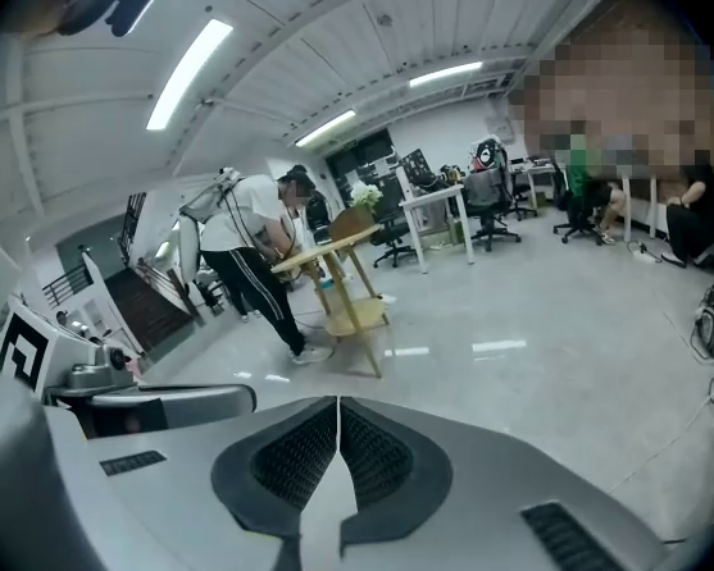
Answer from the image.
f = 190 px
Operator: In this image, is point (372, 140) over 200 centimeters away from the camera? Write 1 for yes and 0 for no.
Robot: 1
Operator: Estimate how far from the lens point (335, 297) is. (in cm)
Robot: 138.5 centimeters
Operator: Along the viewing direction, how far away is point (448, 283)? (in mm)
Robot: 1635 millimeters
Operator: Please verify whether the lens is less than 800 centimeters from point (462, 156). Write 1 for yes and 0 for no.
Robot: 1
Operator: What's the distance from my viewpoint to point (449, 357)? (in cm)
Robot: 91.2 centimeters
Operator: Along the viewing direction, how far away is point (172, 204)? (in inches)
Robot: 119.6 inches
